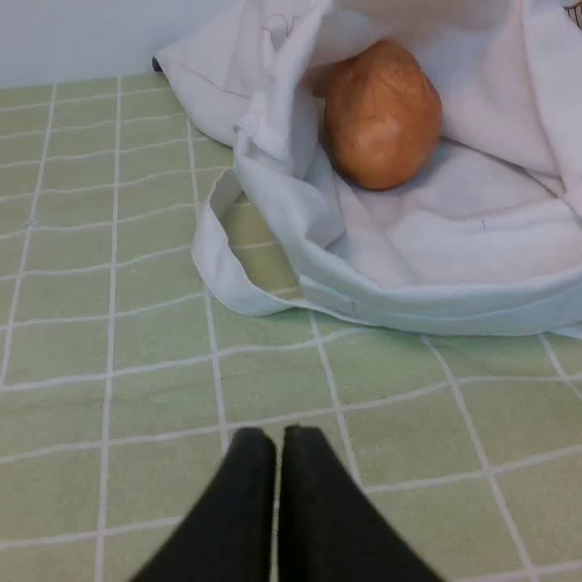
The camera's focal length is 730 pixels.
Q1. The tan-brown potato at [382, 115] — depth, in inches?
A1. Around 14.7 in.

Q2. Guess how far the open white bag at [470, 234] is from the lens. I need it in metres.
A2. Around 0.365 m.

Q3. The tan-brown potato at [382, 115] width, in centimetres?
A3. Around 6.3 cm.

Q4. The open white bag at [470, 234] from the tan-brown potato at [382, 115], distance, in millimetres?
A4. Around 75 mm.

